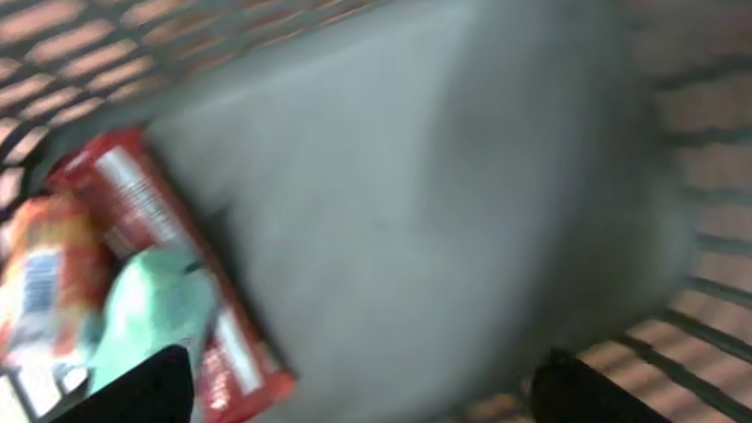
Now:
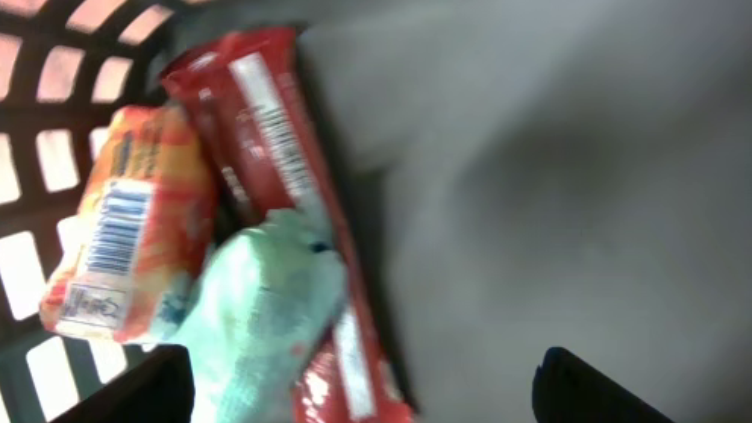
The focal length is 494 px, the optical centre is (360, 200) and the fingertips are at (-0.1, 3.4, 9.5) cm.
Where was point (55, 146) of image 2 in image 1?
out of view
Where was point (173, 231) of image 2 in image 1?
[79, 278]
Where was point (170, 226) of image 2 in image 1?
[76, 275]
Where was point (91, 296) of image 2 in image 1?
[29, 331]
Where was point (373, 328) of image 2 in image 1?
[246, 318]
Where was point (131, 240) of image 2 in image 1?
[49, 289]
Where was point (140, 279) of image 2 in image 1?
[62, 313]
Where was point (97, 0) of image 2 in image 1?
out of view
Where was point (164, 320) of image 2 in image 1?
[86, 338]
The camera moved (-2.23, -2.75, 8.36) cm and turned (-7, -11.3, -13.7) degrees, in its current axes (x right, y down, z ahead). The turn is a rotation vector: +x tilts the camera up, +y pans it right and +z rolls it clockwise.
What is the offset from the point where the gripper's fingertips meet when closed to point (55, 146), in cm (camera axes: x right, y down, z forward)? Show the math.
In image 1: out of view, so can't triangulate
Depth by eye ≈ 16.1 cm
Right of the camera ≈ -10.1 cm
Down from the camera ≈ -1.8 cm
Offset = (right, down, depth) - fingertips = (-10.1, -1.8, 16.1) - (-0.1, 3.4, 9.5) = (-10.0, -5.2, 6.6) cm
Is that point where the fingertips would close? no
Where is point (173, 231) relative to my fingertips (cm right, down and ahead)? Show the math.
In image 1: (79, 278)
Lens distortion: small
Without the rotation = (79, 278) rotated by (7, 11.3, 13.7) degrees = (194, 162)
Parallax in y = 162 - 231 = -69 px
Pixels from centre = 162 - 200 = -38 px
Depth = (focal length * move down - pixels from centre * move ahead) / parallax = (494 * (-2.75) - (-38) * 8.36) / (-69) = (-1358.5 - (-317.68)) / (-69) = -1040.82 / (-69) = 15.1 cm
Right of the camera = (x - centre x) * depth / focal length = (173 - 360) * 15.1 / 494 = -5.7 cm
Down from the camera = (y - centre y) * depth / focal length = (231 - 200) * 15.1 / 494 = 0.9 cm
Offset = (right, down, depth) - fingertips = (-5.7, 0.9, 15.1) - (-0.1, 3.4, 9.5) = (-5.6, -2.5, 5.6) cm
Is that point where the fingertips would close? no
